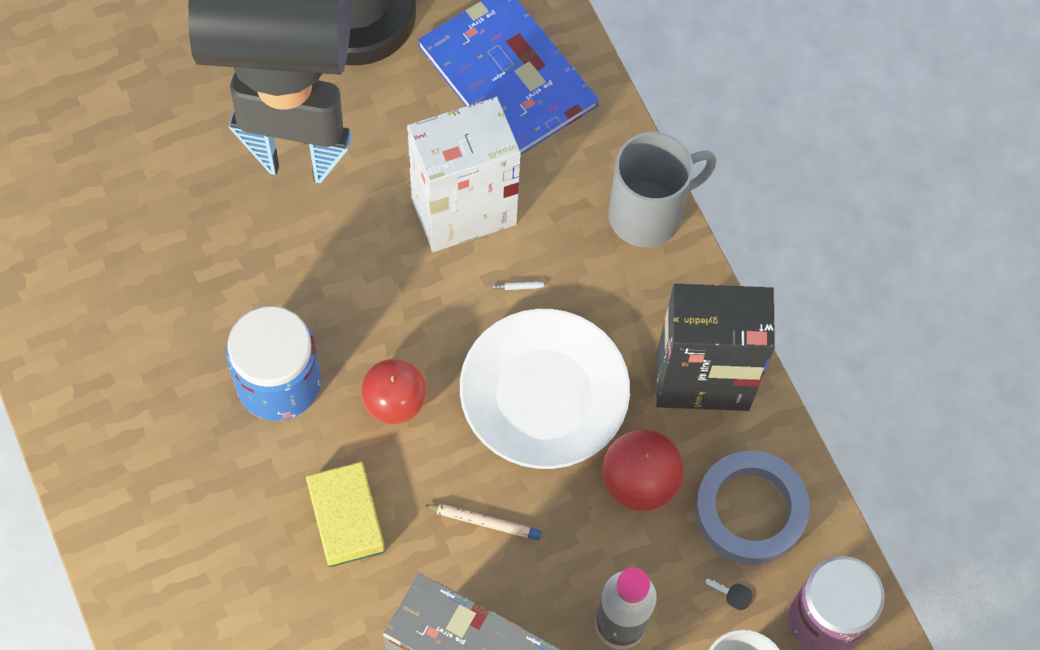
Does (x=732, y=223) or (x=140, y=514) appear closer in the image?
(x=140, y=514)

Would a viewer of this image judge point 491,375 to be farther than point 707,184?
No

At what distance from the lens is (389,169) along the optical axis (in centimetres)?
207.7

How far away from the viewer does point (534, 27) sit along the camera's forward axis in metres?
2.131

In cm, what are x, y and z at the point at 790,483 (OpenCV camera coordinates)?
(27.0, 15.8, 193.0)

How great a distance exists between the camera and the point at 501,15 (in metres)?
2.136

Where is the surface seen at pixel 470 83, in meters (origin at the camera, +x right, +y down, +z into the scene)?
(-0.053, -0.263, 2.103)

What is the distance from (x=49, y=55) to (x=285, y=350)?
1.616ft

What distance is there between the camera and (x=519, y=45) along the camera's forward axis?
2122mm

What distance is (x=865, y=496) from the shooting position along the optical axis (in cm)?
266.6

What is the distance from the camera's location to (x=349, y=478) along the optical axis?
191.3 cm

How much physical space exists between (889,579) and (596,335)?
1.254ft

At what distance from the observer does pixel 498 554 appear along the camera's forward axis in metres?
1.919

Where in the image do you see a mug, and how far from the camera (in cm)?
(653, 177), 206.3 cm

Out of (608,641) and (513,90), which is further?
(513,90)

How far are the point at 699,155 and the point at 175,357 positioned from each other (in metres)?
0.577

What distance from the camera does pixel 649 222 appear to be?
199.2 centimetres

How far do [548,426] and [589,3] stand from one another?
50.3 cm

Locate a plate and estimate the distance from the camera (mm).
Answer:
(544, 388), 1982 mm
